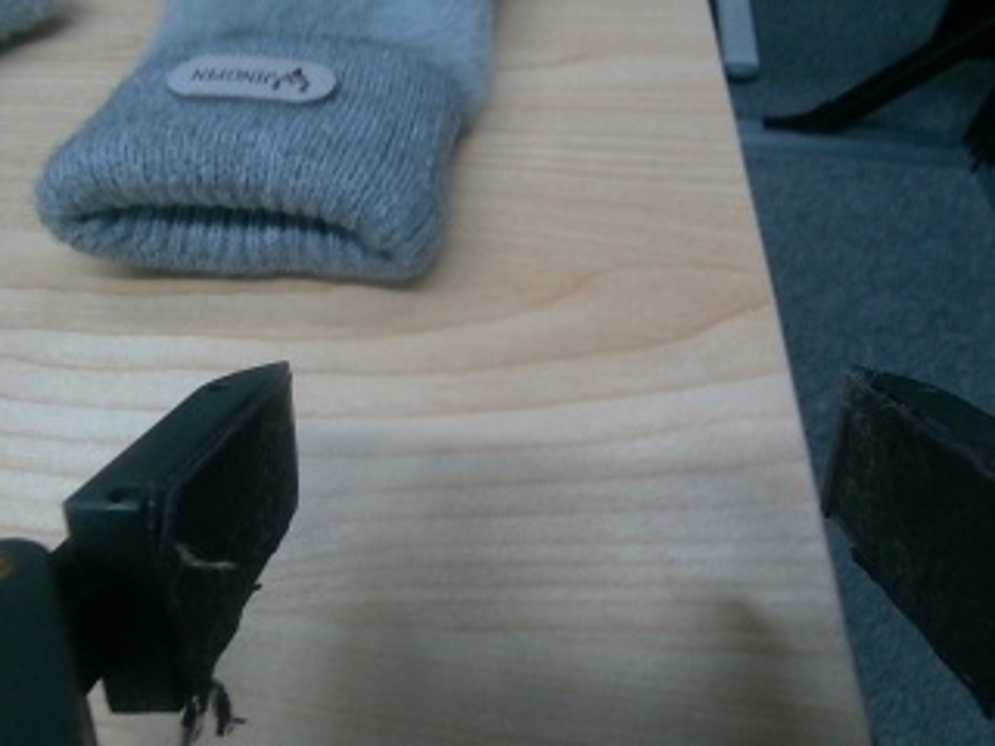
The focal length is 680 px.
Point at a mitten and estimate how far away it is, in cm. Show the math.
Pixel: (253, 163)
Opposite edges: (69, 141), (455, 141)
Apparent size = 455 - 69 = 386 px
Real size ~ 8.2 cm
Distance = focal length * real size / apparent size = 680 * 8.2 / 386 = 14.4 cm
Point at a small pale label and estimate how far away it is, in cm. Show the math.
Pixel: (216, 76)
Opposite edges: (172, 72), (334, 83)
Apparent size = sqrt((334 - 172)**2 + (83 - 72)**2) = 162 px
Real size ~ 3.6 cm
Distance = focal length * real size / apparent size = 680 * 3.6 / 162 = 15.1 cm
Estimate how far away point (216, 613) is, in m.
0.072
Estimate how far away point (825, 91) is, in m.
1.283
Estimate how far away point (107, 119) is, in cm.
14.3
